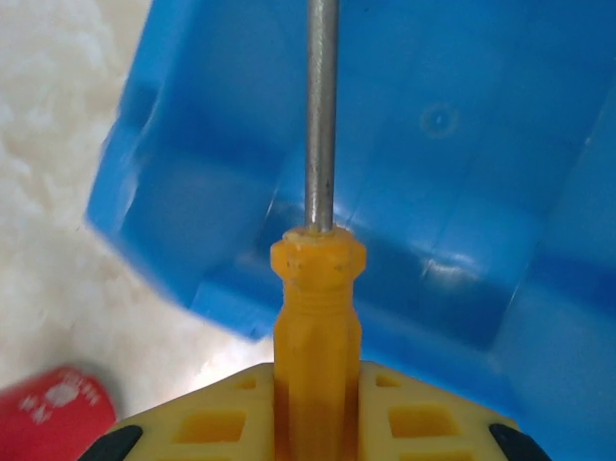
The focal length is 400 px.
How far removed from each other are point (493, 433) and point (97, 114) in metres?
0.237

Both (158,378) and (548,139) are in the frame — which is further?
(158,378)

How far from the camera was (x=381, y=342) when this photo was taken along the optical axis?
159mm

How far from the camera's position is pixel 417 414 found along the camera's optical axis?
70 millimetres

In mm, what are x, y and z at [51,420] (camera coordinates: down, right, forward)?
(89, -120, 182)

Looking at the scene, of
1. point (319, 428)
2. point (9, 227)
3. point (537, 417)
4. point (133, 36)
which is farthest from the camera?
point (9, 227)

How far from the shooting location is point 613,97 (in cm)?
16.8

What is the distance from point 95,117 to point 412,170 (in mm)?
176

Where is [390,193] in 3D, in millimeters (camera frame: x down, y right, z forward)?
(-18, 40, 191)

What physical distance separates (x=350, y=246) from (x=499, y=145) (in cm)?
13.9

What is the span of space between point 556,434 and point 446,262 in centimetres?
8.5

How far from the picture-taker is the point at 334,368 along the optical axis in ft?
0.247

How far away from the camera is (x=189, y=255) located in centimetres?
13.8

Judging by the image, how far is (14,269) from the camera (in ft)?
0.771

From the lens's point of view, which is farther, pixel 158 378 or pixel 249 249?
pixel 158 378

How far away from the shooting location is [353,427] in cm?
7.6

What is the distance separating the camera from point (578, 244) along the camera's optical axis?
147 millimetres

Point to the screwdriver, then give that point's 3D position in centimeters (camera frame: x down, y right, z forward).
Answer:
[315, 291], at (1.1, 0.1, 7.3)

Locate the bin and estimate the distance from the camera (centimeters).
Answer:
(471, 139), 18.3 centimeters
